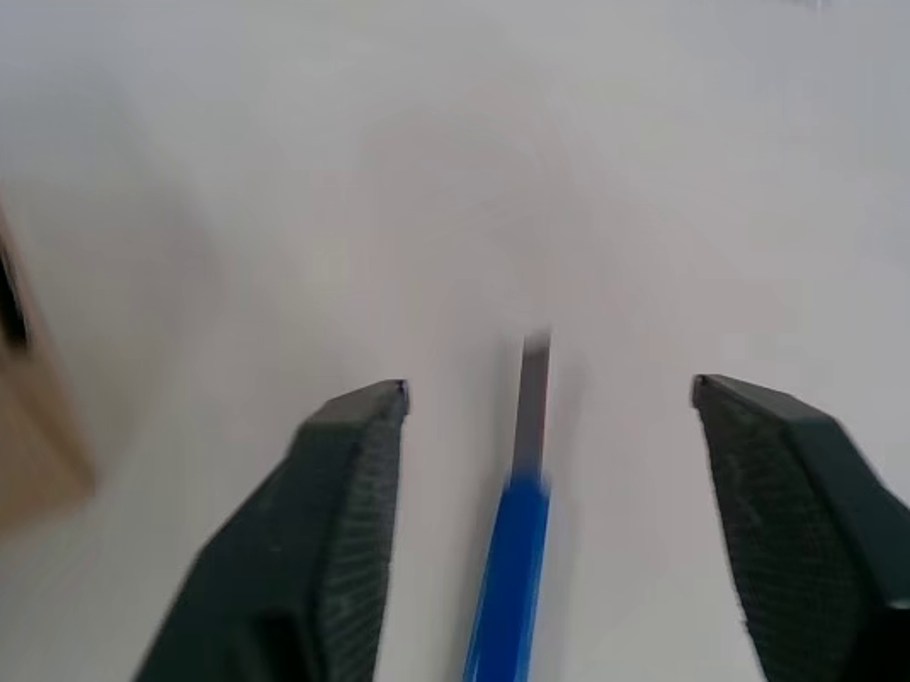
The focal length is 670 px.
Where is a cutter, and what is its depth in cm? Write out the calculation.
Pixel: (507, 591)
Edges: (489, 549), (543, 557)
Size in pixels = √((543 - 489)² + (557 - 549)²) = 55 px
Actual size ≈ 1.3 cm
Depth = focal length × actual size / size in pixels = 670 × 1.3 / 55 = 15.8 cm
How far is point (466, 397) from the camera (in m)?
0.191
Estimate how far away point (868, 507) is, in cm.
6.4
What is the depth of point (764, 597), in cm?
7.7
